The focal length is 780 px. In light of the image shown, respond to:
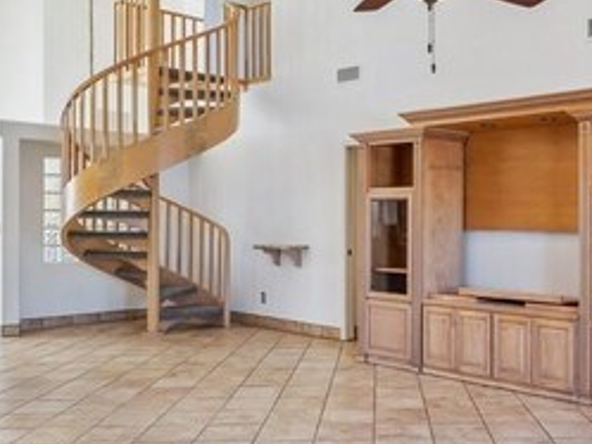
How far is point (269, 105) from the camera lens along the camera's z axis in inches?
360

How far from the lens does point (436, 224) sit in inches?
258

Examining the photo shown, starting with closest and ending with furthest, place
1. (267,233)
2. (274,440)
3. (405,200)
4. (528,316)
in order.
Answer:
(274,440)
(528,316)
(405,200)
(267,233)

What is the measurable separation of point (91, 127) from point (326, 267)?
2.78m

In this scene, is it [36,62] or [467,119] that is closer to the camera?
[467,119]

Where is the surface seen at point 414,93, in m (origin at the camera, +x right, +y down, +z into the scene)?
(1.15, -1.22, 7.34)

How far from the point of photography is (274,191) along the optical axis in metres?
9.03

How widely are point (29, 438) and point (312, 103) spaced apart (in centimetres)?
477

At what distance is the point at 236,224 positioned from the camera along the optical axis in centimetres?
960

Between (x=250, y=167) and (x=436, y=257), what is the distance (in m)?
3.45

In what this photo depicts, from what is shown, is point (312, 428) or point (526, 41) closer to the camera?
point (312, 428)

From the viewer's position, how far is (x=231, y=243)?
31.7ft

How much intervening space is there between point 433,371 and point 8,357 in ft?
13.2

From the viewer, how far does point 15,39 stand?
13236mm

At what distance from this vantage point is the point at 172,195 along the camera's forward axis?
33.8ft

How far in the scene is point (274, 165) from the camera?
29.7 ft

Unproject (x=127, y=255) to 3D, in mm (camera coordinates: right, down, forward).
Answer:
(-1878, 381, 9330)

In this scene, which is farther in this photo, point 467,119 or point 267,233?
point 267,233

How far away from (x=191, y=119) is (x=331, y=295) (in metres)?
2.37

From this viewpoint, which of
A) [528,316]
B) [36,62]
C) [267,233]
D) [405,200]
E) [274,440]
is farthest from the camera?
[36,62]

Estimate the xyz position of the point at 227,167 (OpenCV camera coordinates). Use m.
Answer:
(-0.80, -0.67, 9.76)

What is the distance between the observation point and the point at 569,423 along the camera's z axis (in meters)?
4.81

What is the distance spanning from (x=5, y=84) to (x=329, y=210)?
737 cm
